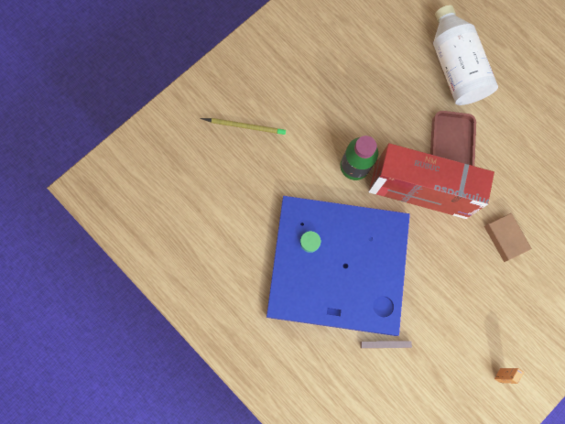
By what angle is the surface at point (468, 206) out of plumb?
Approximately 0 degrees.
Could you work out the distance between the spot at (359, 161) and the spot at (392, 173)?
Approximately 53 mm.
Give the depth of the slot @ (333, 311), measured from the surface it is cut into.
Approximately 10 mm.
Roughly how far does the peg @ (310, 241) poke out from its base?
Approximately 13 mm.
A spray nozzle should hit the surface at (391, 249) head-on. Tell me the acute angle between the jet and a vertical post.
Approximately 0 degrees.
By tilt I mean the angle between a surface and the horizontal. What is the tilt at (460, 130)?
Approximately 0 degrees.
